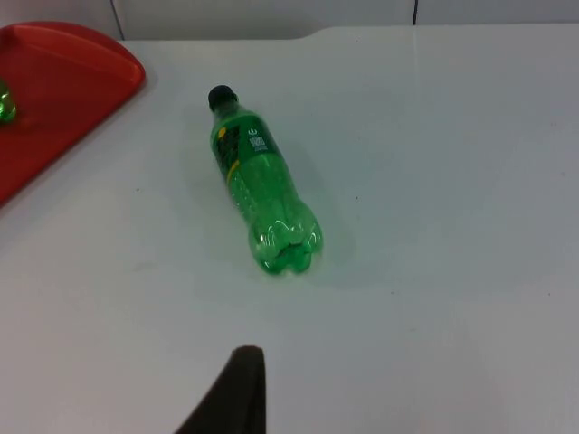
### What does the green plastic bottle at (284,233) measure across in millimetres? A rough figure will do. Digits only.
56

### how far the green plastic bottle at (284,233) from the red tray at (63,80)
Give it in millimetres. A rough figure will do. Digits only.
396

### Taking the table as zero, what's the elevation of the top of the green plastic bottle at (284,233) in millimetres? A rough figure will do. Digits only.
61

